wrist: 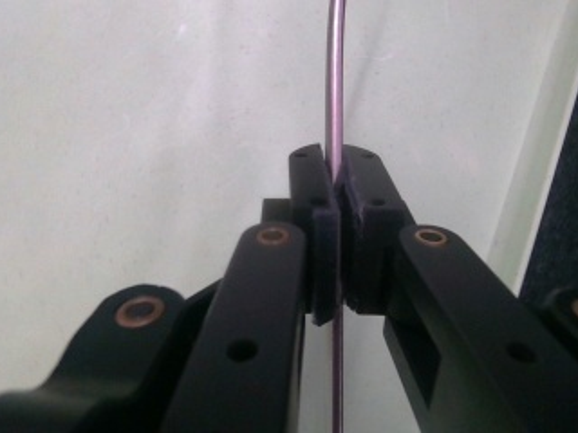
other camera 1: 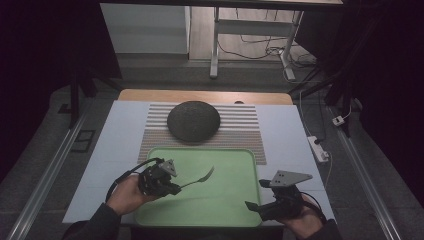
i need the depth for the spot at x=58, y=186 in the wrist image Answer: Maybe 14.7 cm.
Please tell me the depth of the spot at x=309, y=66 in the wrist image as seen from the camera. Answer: Depth: 16.3 cm.
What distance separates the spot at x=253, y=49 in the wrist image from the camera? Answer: Somewhere near 16.2 cm.
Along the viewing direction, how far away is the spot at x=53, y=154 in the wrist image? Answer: 14.8 cm or so.
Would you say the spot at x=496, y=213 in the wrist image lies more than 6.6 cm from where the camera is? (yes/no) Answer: yes
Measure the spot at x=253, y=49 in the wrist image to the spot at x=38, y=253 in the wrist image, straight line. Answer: Roughly 11.3 cm in a straight line.
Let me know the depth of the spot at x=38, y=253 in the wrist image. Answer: 14.3 cm.
